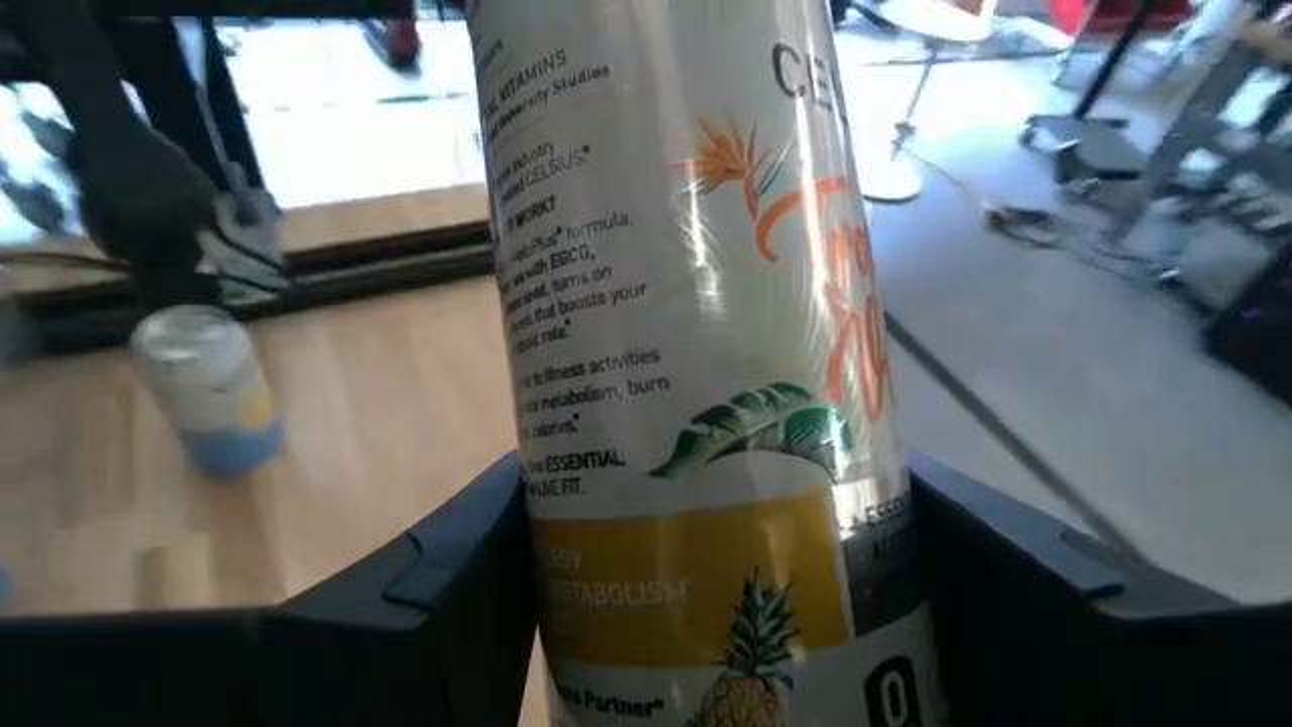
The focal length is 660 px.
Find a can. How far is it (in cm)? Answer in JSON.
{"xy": [194, 350], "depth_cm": 42.2}
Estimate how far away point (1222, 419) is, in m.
2.02
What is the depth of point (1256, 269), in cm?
223.9
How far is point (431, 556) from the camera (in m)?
0.07
